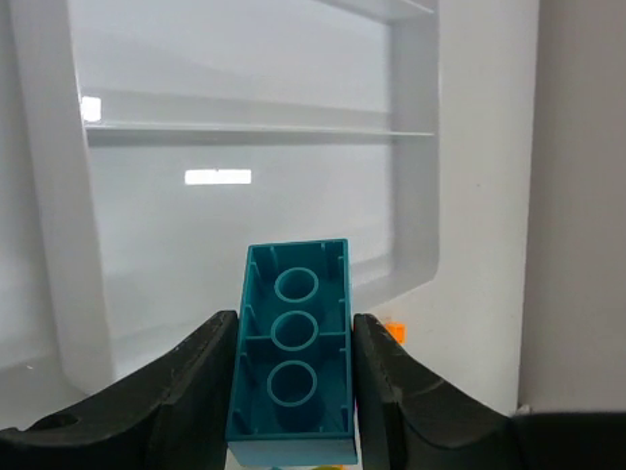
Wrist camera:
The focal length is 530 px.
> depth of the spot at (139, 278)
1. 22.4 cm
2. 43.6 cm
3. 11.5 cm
1. 22.4 cm
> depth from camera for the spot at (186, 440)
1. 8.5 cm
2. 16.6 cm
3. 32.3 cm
1. 8.5 cm
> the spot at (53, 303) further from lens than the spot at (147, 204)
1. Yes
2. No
2. No
